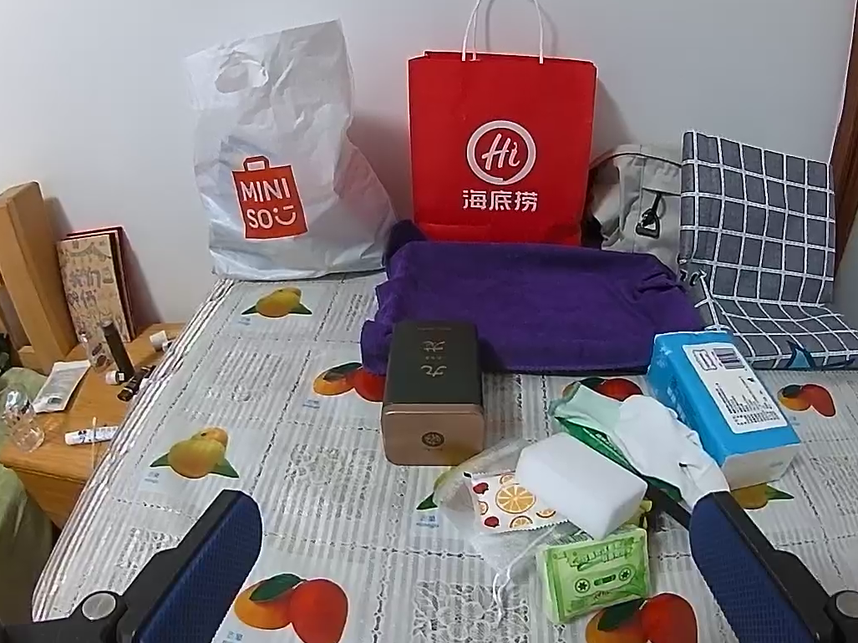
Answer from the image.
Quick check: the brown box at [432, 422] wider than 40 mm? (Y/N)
Y
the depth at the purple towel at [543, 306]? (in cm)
60.9
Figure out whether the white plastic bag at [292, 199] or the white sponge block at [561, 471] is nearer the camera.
white sponge block
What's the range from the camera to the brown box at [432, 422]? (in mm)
394
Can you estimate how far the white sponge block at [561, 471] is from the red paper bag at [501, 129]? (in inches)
17.0
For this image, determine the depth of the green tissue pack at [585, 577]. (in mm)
300
